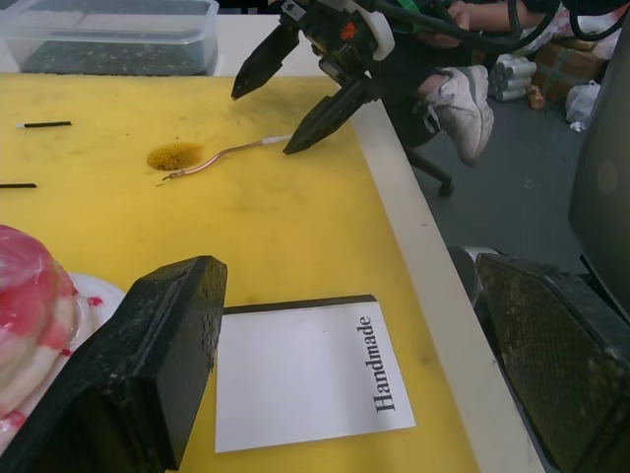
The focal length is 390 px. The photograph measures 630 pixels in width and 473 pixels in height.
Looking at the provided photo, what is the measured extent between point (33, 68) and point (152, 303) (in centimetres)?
45.8

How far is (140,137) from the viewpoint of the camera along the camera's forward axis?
1.030 ft

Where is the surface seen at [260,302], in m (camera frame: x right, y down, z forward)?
(-0.031, 0.034, 0.211)

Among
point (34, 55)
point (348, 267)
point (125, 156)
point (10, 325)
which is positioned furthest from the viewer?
point (34, 55)

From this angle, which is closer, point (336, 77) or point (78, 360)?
point (78, 360)

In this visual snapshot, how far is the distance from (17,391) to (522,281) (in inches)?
6.63

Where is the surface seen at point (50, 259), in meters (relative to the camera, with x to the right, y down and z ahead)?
(-0.109, 0.008, 0.157)

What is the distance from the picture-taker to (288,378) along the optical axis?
0.592 ft

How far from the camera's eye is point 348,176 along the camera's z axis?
29.0cm

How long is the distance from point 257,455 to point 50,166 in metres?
0.258

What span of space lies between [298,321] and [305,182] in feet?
0.381

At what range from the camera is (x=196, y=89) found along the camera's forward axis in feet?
1.227

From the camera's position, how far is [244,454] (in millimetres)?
158

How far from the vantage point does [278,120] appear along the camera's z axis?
339 mm

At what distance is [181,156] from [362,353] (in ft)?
0.670

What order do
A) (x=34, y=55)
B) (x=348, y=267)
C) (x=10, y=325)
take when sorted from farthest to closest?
(x=34, y=55), (x=348, y=267), (x=10, y=325)

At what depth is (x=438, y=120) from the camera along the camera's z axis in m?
0.918

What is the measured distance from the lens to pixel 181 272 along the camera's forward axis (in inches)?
3.19

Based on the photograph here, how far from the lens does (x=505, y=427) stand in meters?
0.181

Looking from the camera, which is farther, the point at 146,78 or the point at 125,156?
the point at 146,78

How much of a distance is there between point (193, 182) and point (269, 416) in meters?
0.172

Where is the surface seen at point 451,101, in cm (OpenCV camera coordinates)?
(31.2, -32.0, 90.0)

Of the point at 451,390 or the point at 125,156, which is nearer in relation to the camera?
the point at 451,390
